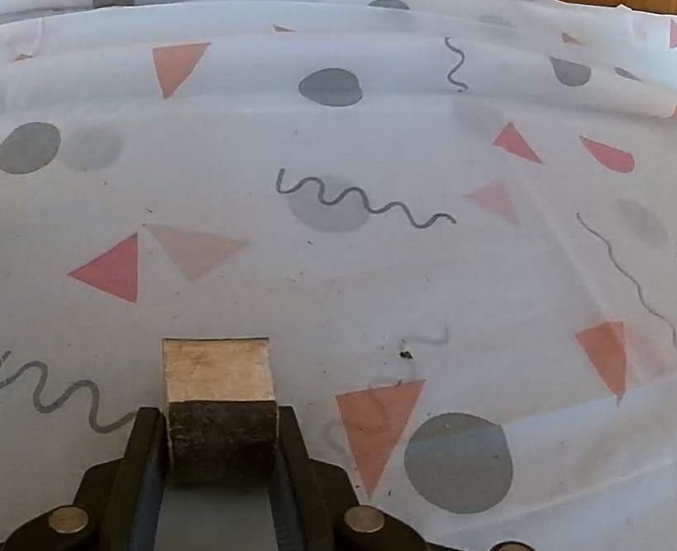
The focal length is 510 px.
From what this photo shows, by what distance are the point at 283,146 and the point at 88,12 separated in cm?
18.3

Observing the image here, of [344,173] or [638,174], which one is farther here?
[638,174]

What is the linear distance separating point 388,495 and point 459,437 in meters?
0.025

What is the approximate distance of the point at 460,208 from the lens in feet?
0.623

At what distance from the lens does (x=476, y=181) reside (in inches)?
7.97

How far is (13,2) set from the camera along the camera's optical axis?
0.850 ft

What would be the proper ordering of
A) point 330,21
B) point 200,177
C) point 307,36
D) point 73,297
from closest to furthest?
point 73,297 < point 200,177 < point 307,36 < point 330,21

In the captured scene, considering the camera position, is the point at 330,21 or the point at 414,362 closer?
the point at 414,362

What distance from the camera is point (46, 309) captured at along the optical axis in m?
0.135

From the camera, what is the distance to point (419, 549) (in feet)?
0.239

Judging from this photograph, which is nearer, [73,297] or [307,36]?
[73,297]

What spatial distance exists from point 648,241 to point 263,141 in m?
0.176

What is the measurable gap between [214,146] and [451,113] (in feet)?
0.371

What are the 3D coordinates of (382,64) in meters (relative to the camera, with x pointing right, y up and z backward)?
(0.025, 0.099, -0.226)

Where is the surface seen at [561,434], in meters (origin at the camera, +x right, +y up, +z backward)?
(0.066, -0.044, -0.132)

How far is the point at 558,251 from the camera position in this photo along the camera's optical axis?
0.600ft

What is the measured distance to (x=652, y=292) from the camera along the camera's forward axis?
0.178 meters

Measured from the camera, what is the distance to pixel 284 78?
219 millimetres

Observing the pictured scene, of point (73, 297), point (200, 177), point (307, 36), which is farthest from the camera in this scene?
point (307, 36)

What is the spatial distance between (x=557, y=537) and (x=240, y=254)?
4.99 inches

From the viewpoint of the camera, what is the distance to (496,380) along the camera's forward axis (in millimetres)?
141

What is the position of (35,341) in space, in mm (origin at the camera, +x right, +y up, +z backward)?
(-86, -19, -127)

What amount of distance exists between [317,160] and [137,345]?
103 millimetres
